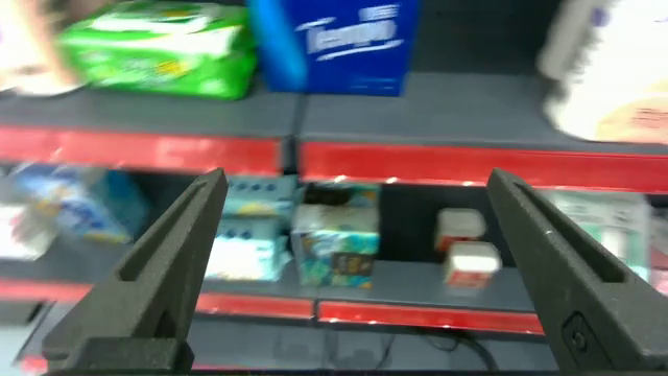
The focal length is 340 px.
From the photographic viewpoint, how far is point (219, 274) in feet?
2.09

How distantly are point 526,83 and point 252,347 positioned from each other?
0.88m

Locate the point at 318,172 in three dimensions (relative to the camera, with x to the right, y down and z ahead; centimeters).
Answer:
(-1.7, -2.0, 35.4)

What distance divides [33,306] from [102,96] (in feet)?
3.72

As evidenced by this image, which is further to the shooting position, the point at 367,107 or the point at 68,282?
the point at 68,282

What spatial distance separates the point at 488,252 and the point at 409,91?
1.227ft

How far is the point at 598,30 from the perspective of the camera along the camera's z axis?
302 mm

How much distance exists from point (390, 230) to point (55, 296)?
0.69 m

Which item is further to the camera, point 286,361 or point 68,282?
point 286,361

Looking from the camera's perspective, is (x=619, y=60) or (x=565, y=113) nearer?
(x=619, y=60)

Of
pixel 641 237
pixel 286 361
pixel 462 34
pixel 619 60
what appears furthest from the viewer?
pixel 286 361

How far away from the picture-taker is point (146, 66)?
1.221 feet

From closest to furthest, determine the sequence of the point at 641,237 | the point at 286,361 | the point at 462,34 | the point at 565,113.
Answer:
the point at 565,113 → the point at 462,34 → the point at 641,237 → the point at 286,361

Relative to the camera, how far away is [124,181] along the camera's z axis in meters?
0.69

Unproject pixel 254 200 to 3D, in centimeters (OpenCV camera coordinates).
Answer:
(-16.0, 1.5, 67.7)

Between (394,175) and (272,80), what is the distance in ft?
0.57

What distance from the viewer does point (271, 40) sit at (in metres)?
0.35

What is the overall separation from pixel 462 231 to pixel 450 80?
0.34 m

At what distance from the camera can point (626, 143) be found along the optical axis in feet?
1.10

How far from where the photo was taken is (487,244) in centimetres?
63.8

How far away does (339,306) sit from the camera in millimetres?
639

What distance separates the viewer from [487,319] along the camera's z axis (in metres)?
0.64

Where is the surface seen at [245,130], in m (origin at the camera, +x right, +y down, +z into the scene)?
(-0.092, -0.064, 0.350)
